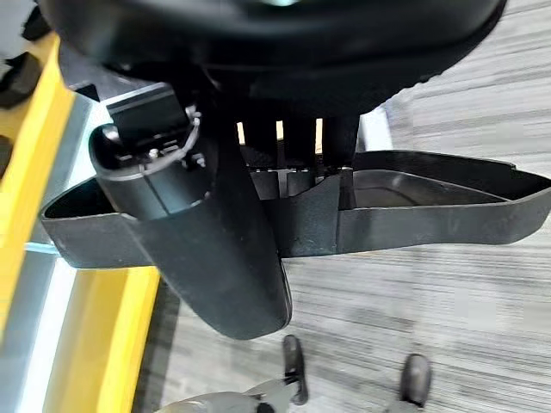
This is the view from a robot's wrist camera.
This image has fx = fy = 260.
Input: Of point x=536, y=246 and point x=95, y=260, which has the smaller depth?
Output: Point x=95, y=260 is closer to the camera.
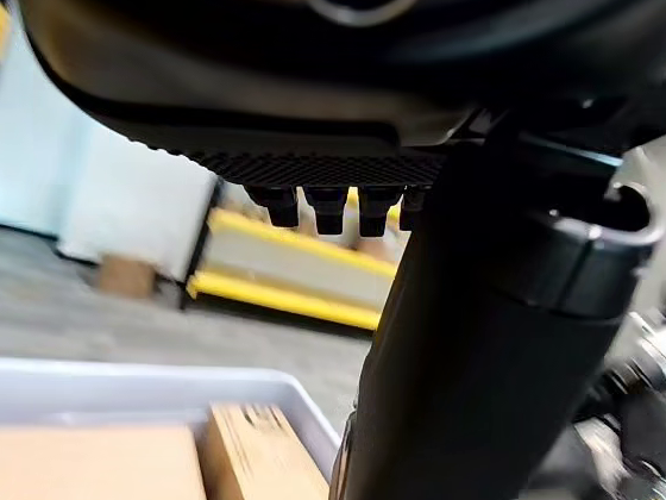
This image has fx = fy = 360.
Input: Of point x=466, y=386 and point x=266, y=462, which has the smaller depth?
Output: Point x=466, y=386 is closer to the camera.
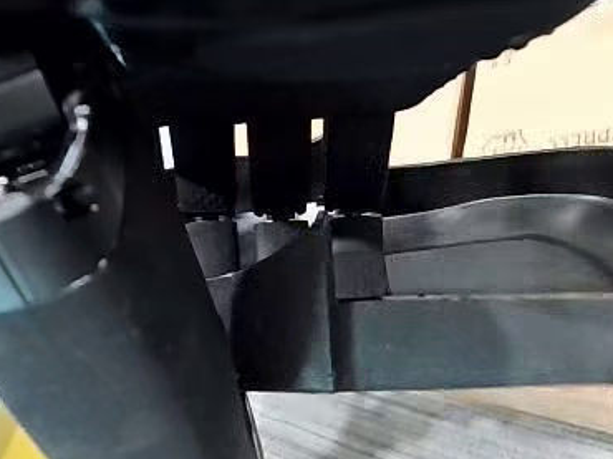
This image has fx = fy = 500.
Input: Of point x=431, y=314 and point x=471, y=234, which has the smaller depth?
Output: Point x=431, y=314 is closer to the camera.
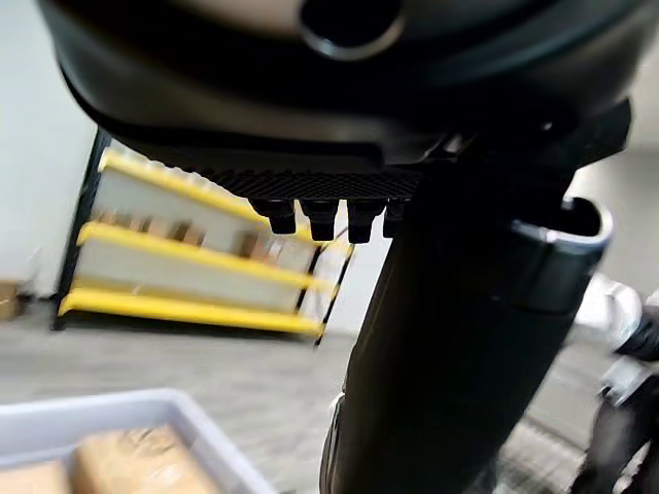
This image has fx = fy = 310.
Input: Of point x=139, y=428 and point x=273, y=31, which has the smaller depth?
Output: Point x=273, y=31 is closer to the camera.
